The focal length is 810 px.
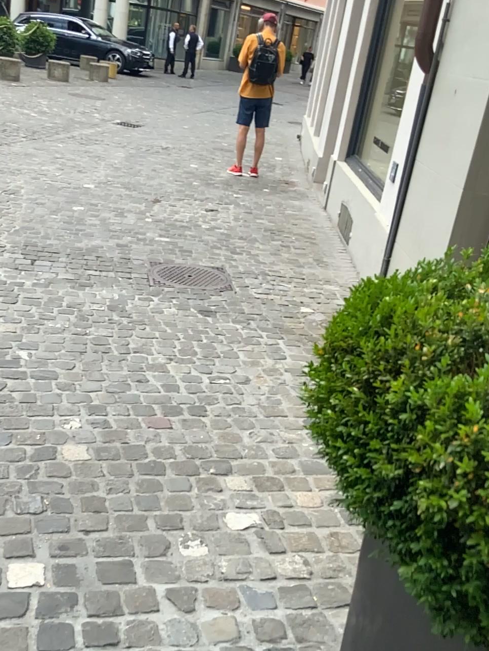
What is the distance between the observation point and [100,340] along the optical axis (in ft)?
12.2

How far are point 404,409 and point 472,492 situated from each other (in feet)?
0.54

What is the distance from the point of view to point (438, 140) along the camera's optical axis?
160 inches

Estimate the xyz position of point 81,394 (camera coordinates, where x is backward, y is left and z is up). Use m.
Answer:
(-3.14, 0.64, -0.27)

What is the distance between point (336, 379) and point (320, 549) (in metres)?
1.12

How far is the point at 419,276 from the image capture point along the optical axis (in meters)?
1.39

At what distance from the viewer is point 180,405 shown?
316cm

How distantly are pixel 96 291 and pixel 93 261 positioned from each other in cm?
56

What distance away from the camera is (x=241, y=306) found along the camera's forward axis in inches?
178

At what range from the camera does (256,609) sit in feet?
6.69

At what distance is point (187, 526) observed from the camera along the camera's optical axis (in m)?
2.37

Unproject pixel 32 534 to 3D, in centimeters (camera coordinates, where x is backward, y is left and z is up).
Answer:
(-222, 59, -58)

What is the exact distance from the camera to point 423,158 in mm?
4183

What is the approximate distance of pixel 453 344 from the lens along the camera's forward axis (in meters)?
1.10

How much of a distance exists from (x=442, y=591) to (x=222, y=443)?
1854mm

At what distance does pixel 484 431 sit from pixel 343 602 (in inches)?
50.0

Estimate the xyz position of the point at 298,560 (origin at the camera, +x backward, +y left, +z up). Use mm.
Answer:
(-2259, -150, -660)
